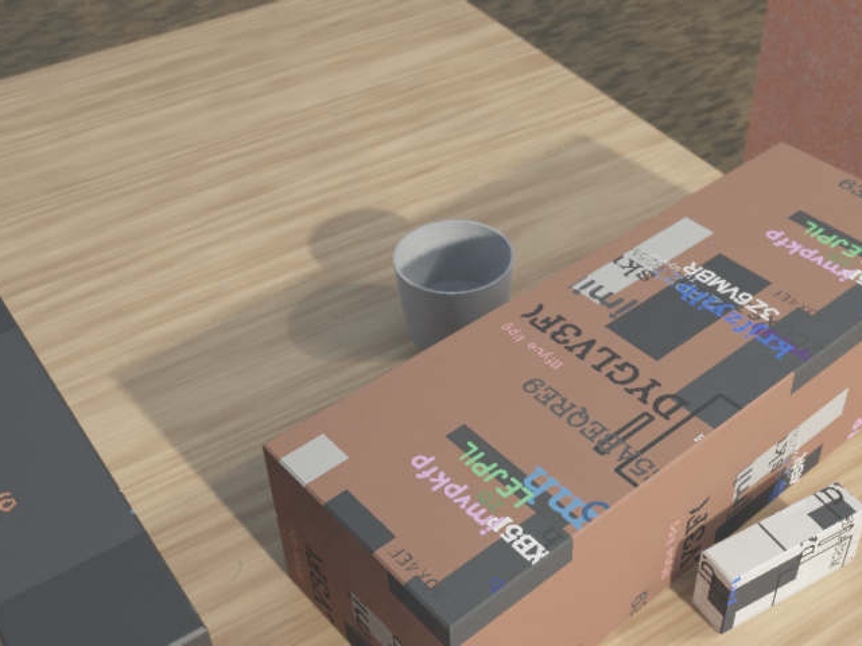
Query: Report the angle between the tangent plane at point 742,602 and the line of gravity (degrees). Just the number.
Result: 0
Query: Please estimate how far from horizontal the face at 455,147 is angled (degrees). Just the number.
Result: 0
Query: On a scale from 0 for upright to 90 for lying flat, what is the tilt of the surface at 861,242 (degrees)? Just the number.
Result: 90
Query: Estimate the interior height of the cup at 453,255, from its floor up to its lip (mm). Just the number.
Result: 29
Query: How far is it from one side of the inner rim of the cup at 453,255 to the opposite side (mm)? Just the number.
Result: 46
